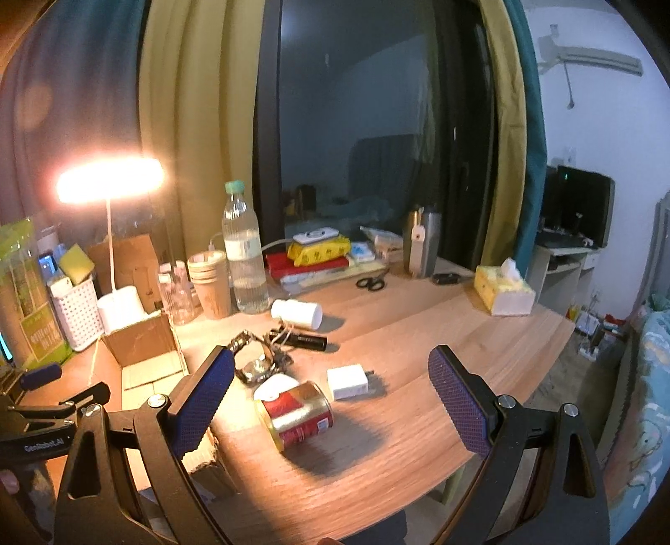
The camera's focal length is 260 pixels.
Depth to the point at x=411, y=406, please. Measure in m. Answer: Approximately 0.255 meters.
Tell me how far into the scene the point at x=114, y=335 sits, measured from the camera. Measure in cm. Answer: Close to 27.2 centimeters.
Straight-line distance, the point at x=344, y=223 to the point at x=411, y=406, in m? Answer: About 0.685 meters.
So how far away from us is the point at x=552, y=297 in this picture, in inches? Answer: 44.1 inches.
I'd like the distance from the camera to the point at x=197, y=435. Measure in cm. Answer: Roughly 6.9 centimeters from the viewpoint.
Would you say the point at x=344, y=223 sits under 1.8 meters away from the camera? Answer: Yes.
